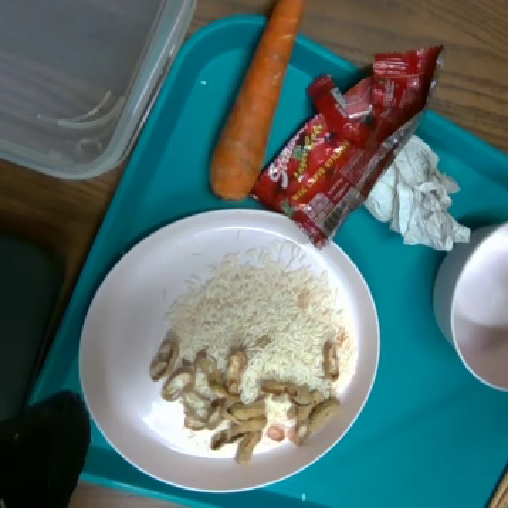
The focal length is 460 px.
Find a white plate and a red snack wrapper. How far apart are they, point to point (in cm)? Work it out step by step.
White plate: at (127, 325), depth ≈ 28.0 cm
Red snack wrapper: at (315, 182), depth ≈ 28.5 cm
Gap across the image ≈ 14.5 cm
Depth gap = 28.5 − 28.0 = 0.5 cm
Total distance = √(gap across the image² + depth gap²) = √(14.5² + 0.5²) = 14.5 cm
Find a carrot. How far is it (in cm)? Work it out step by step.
Location: (240, 151)
Opposite edges: (240, 91), (277, 101)
Span in pixels = √((277 − 240)² + (101 − 91)²) = 38 px
Physical span ≈ 2.1 cm
Depth = focal length × physical span ÷ span in pixels = 460 × 2.1 ÷ 38 = 25.4 cm
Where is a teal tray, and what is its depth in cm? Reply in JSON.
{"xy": [423, 451], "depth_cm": 35.9}
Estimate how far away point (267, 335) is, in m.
0.295
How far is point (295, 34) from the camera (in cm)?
25.9
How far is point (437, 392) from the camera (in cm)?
35.3
